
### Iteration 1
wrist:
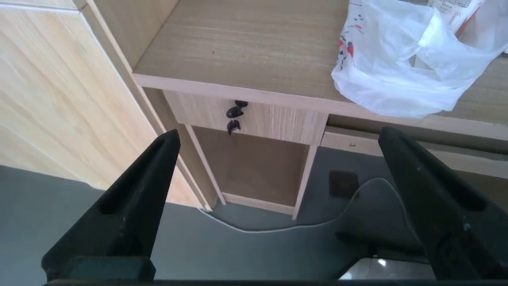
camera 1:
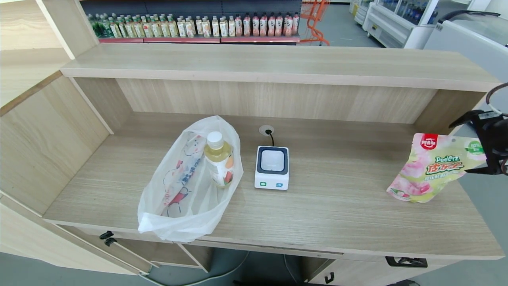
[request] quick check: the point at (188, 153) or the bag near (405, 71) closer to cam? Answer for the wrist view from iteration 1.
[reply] It looks like the bag near (405, 71) is nearer.
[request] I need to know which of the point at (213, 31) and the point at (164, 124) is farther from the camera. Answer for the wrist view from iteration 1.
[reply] Looks like the point at (164, 124).

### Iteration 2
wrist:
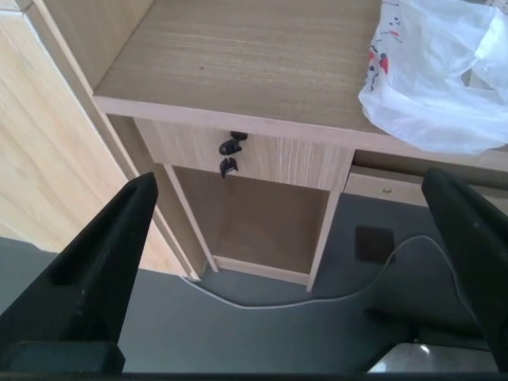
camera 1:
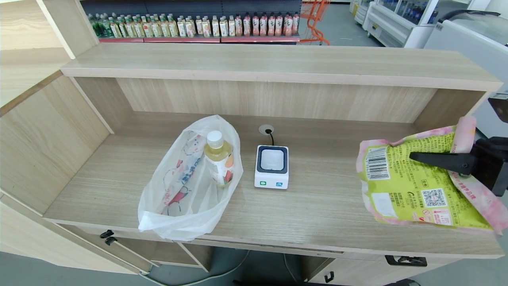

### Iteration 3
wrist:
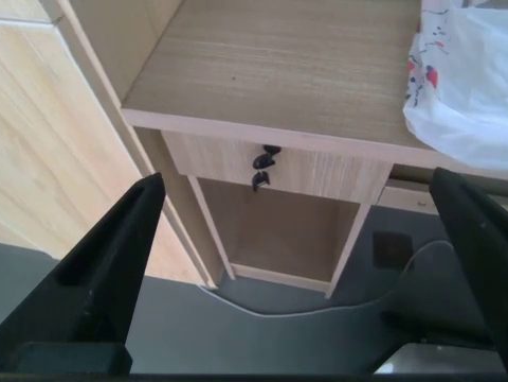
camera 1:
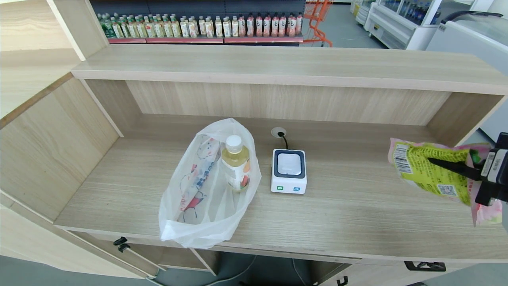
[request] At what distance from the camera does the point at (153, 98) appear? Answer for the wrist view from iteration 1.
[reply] Close to 45.3 cm.
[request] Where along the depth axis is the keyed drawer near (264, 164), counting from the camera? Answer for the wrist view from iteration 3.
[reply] 39.5 cm, roughly.
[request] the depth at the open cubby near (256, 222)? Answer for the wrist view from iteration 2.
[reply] The depth is 91.1 cm.
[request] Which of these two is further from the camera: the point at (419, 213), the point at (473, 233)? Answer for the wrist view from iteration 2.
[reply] The point at (419, 213) is deeper.
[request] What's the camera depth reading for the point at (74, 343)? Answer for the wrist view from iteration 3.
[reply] 6.8 cm from the camera.
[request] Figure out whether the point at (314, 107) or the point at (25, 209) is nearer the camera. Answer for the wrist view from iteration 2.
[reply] The point at (314, 107) is the nearer one.
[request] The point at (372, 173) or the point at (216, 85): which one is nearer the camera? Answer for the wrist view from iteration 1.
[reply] The point at (216, 85).
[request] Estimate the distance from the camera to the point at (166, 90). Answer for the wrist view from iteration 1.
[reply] Approximately 40.9 cm.
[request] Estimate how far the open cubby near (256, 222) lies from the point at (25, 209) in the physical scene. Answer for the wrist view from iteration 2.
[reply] Approximately 51.3 cm.
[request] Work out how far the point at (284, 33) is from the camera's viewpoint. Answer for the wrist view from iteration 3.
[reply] Depth: 43.2 cm.
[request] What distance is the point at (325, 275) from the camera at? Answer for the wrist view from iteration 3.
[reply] 82.6 cm from the camera.
